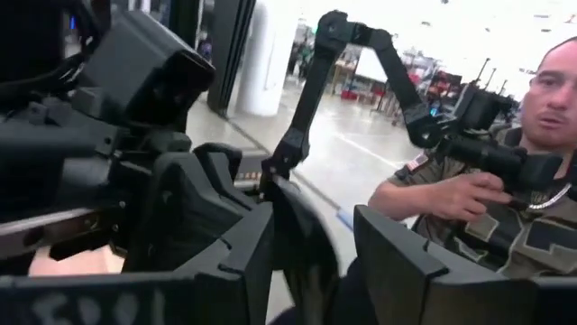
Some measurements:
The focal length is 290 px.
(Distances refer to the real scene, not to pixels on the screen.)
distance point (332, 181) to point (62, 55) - 3.040 m.
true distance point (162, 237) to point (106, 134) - 0.058 m.
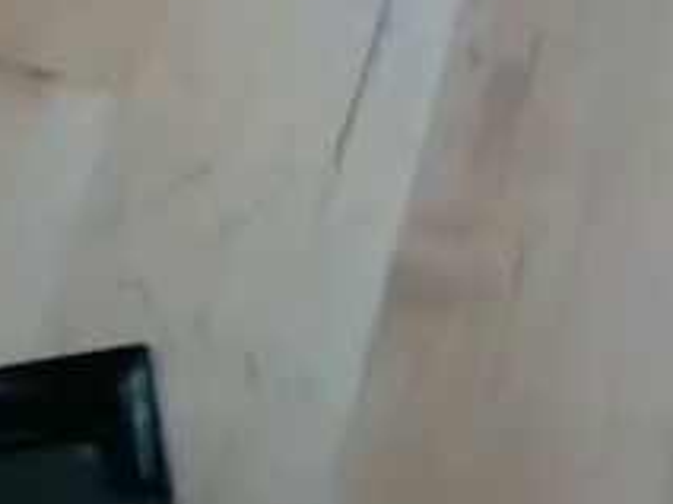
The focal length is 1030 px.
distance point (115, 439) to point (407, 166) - 0.068 m.
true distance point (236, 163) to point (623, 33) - 0.069 m.
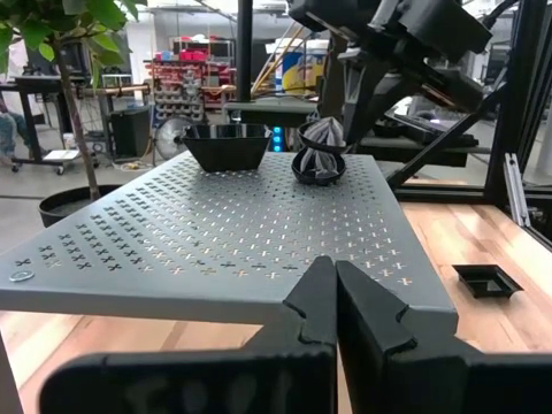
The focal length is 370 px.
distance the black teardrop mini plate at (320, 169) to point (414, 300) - 0.199 m.
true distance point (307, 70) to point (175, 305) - 1.018 m.
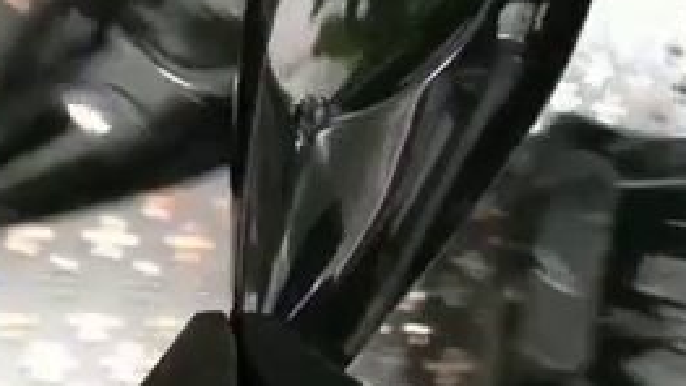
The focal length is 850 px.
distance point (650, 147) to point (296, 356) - 0.144 m.
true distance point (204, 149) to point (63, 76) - 0.030 m.
